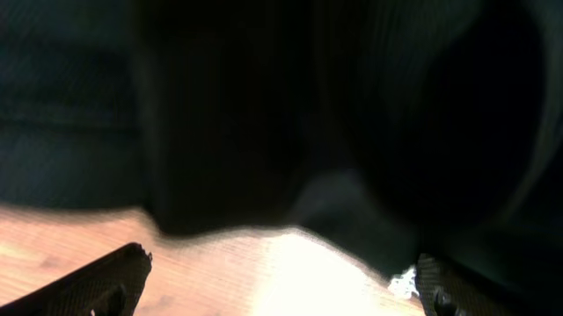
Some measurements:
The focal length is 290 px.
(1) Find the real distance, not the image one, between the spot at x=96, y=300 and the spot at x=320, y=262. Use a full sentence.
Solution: In the real scene, the spot at x=96, y=300 and the spot at x=320, y=262 are separated by 8.7 cm, point to point.
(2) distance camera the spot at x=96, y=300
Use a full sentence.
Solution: In this image, the depth of the spot at x=96, y=300 is roughly 7.1 cm.
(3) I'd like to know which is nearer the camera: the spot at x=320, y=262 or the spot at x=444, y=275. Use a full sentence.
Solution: Of the spot at x=320, y=262 and the spot at x=444, y=275, the shallower in depth is the spot at x=444, y=275.
